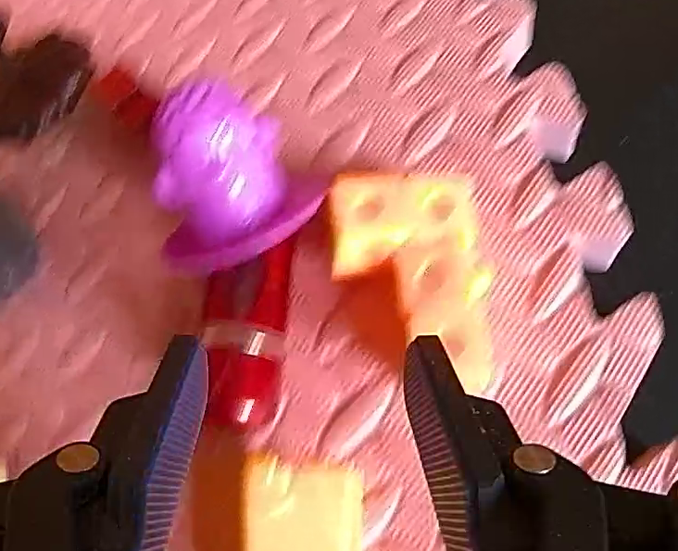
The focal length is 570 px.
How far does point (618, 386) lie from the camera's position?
0.151 metres

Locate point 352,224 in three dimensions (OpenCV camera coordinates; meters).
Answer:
(0.004, -0.014, 0.155)

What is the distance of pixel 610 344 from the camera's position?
15.6 cm

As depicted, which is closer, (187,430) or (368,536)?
(187,430)

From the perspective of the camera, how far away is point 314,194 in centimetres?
16.3

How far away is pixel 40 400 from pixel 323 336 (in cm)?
10.8

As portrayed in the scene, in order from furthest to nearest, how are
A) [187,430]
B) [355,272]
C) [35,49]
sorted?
1. [35,49]
2. [355,272]
3. [187,430]

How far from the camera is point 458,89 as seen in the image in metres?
0.201

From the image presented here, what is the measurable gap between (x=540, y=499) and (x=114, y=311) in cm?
16.3

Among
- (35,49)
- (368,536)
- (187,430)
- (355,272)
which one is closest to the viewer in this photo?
(187,430)

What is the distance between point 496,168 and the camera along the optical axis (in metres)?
0.186

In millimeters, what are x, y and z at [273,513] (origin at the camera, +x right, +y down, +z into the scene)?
(-15, 59, 133)

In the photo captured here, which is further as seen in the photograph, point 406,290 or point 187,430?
point 406,290

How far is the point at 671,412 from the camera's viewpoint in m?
0.147

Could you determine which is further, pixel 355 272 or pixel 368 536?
pixel 355 272

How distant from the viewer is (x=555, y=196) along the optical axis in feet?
0.585

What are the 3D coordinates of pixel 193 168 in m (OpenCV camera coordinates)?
(-0.041, -0.030, 0.153)

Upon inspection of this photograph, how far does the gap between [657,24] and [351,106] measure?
6.22 inches

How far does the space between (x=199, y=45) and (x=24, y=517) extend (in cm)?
22.1

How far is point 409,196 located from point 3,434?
17.0 centimetres

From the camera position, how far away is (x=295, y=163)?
202 mm

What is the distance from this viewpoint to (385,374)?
6.59 inches

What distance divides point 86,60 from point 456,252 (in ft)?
0.554
